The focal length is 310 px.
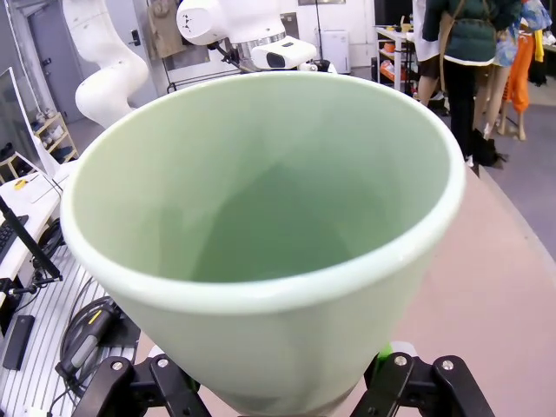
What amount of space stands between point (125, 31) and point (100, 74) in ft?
10.420

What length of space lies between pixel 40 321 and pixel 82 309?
15.2cm

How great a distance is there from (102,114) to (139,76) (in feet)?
0.495

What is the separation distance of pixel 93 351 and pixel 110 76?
612 mm

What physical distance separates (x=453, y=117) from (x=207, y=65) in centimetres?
300.6

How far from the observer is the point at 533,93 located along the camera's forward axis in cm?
287.0

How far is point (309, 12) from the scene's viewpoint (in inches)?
125.85

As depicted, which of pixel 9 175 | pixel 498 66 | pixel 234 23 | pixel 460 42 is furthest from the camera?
pixel 9 175

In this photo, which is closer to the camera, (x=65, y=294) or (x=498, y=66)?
(x=65, y=294)

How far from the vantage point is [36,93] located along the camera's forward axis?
7.962 ft

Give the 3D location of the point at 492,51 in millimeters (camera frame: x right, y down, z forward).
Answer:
(1189, -951, 1294)

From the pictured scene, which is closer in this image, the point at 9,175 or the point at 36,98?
the point at 9,175

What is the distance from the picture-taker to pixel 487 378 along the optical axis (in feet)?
0.890

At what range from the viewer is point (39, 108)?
8.200 ft

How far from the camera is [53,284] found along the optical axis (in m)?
0.657

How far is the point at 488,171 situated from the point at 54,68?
5.130 m

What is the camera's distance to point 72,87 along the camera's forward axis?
3475mm

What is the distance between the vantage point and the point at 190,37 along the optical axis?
0.423m

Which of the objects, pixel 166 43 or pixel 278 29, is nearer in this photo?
pixel 278 29

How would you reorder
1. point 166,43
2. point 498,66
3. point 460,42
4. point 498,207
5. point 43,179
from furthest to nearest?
point 166,43 → point 498,66 → point 460,42 → point 43,179 → point 498,207

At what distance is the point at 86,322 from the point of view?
0.547 m

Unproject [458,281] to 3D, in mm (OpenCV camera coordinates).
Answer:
(241, 80, 375)

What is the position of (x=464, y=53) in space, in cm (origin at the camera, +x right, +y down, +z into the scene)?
(99.4, -90.5, 132.4)
